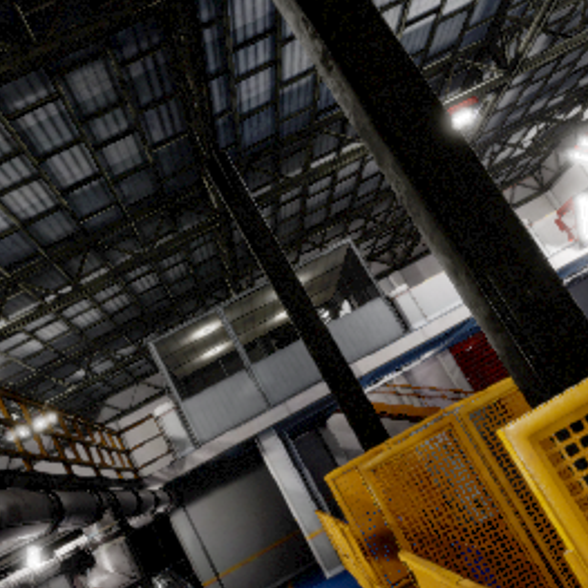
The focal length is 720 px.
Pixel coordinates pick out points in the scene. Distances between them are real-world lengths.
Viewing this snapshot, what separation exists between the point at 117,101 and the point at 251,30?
256 centimetres

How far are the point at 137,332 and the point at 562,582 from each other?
19742 mm

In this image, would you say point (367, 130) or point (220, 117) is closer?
point (367, 130)

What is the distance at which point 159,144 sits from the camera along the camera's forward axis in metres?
13.8

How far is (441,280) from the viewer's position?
19022 mm

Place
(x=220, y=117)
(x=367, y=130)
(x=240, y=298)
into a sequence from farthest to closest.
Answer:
(x=240, y=298)
(x=220, y=117)
(x=367, y=130)

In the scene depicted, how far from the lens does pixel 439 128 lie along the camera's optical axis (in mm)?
4466

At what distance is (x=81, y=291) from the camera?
50.5ft

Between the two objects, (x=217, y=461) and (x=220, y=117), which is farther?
(x=217, y=461)

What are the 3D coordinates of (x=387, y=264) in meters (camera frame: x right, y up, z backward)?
(4.08, 1.28, -31.77)

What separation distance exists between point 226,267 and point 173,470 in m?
6.32

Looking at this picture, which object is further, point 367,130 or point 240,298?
point 240,298

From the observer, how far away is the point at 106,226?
15.8 m

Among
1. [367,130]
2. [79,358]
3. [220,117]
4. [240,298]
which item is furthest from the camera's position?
[79,358]

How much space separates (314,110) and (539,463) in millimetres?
14401

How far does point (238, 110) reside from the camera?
14264mm

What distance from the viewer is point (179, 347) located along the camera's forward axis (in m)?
20.2

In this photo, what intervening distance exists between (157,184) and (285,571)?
12003 millimetres

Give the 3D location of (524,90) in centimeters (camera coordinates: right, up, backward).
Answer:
(694, 617, -2207)

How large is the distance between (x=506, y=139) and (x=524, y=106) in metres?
2.49

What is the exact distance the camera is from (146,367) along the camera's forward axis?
95.8ft

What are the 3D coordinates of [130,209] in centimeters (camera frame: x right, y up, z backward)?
(-359, 185, -1550)

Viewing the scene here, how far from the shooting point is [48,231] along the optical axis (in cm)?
1462
